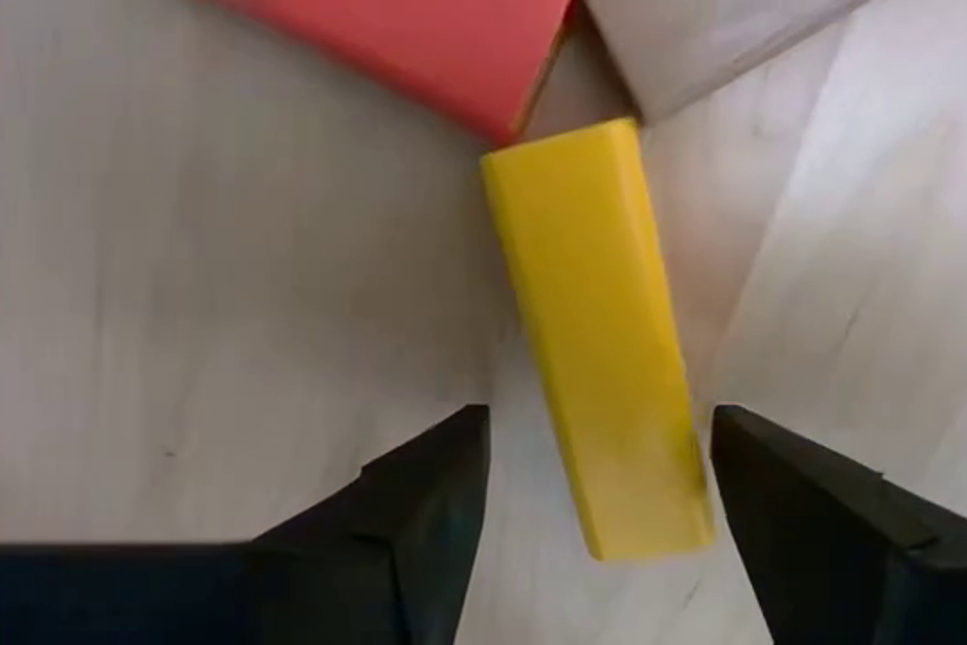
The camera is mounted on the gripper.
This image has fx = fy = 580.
Question: Is the yellow block inside 53 mm of the manipulator's finger tips? Reply YES or NO.
Answer: YES

